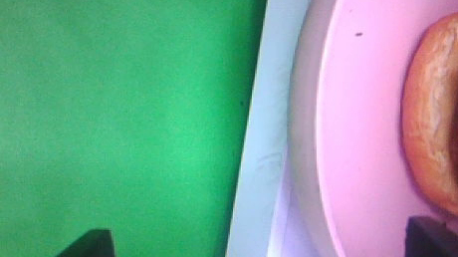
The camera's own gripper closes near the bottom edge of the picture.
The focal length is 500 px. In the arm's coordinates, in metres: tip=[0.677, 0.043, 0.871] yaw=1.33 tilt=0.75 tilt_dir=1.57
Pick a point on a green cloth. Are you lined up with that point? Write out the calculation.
Green cloth: at (99, 28)
Going straight down, the gripper lands at: (71, 166)
Offset right in the image ~ 0.016 m
Offset up in the image ~ 0.052 m
Image right, in the arm's axes = (cos(yaw), sin(yaw)) = (cos(1.33), sin(1.33)) = (0.238, 0.971)
Image up, in the arm's axes = (-sin(yaw), cos(yaw)) = (-0.971, 0.238)
Move = offset right * image right + offset up * image up = 0.016 * (0.238, 0.971) + 0.052 * (-0.971, 0.238) = (-0.047, 0.028) m
Target = tip + move = (0.677, 0.043) + (-0.047, 0.028) = (0.630, 0.071) m
Length of the move = sqrt((-0.047)**2 + 0.028**2) = 0.055 m
Lined up (within 0.02 m)? 0.055 >= 0.02, so no
